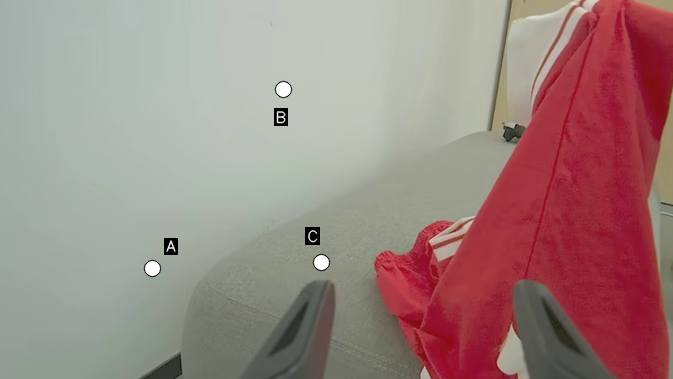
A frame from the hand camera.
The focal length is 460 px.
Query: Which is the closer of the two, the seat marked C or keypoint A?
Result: The seat marked C
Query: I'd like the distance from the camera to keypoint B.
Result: 99 cm
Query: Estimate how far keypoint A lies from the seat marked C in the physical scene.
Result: 40 cm
